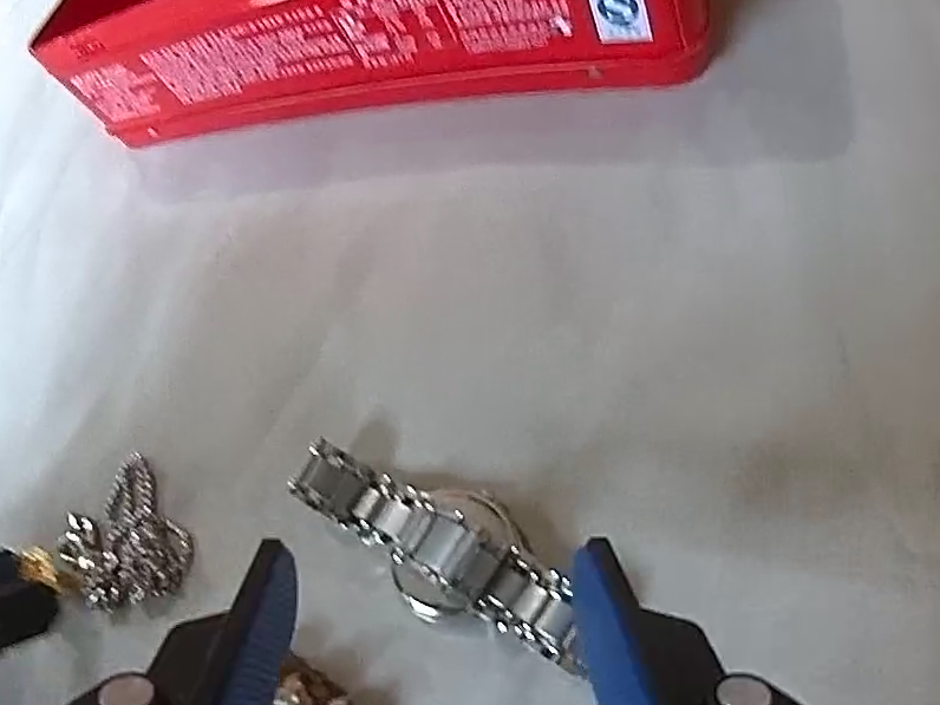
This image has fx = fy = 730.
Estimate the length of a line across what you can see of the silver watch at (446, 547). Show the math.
Physical size ≈ 3.1 cm
Endpoints: (421, 617), (468, 491)
Size in pixels = sqrt((468 - 421)^2 + (617 - 491)^2) = 134 px
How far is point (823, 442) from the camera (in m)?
0.141
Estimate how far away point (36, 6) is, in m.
0.448
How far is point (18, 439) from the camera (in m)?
0.240
